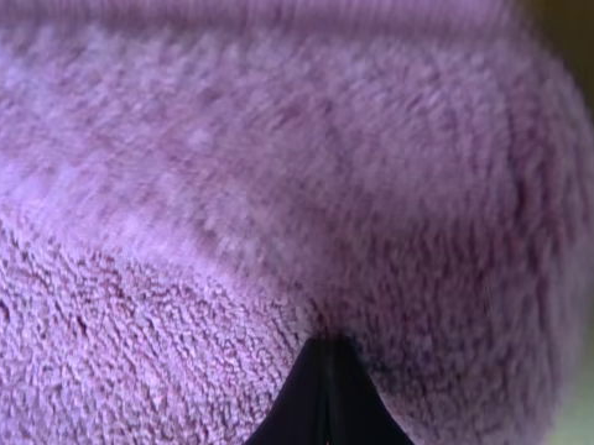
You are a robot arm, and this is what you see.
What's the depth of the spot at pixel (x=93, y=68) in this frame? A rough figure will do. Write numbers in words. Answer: three inches
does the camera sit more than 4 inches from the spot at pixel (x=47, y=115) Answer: no
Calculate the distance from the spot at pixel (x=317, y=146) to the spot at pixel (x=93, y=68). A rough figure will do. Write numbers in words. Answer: two inches
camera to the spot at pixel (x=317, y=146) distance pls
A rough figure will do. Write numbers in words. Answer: three inches
